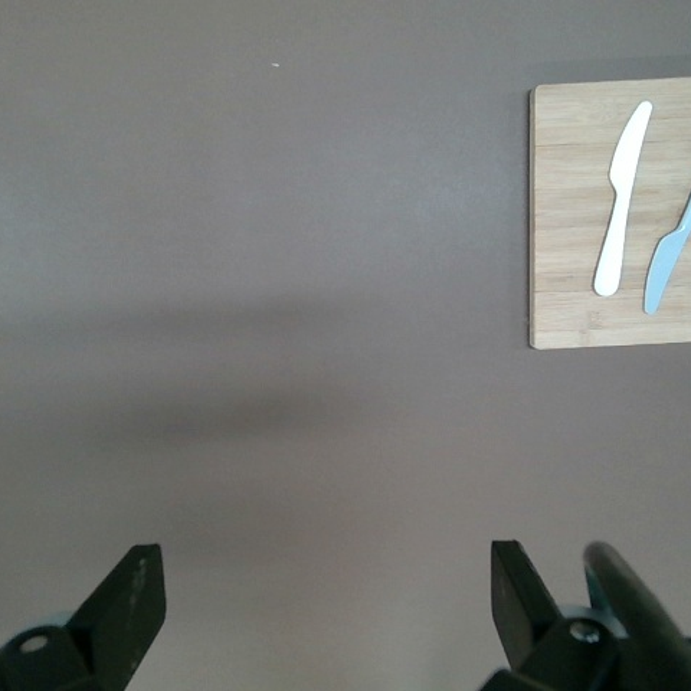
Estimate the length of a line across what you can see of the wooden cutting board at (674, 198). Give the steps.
Actual size ~ 23.6 cm
Endpoints: (669, 80), (682, 340)
Apparent size = sqrt((682 - 669)**2 + (340 - 80)**2) = 260 px
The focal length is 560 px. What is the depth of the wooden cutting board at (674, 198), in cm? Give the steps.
Depth = focal length * actual size / apparent size = 560 * 23.6 / 260 = 50.8 cm
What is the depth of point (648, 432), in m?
0.560
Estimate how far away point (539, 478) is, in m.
0.568
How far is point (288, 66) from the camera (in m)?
0.492
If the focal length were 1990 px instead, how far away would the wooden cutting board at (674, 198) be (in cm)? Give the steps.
Depth = focal length * actual size / apparent size = 1990 * 23.6 / 260 = 180.6 cm
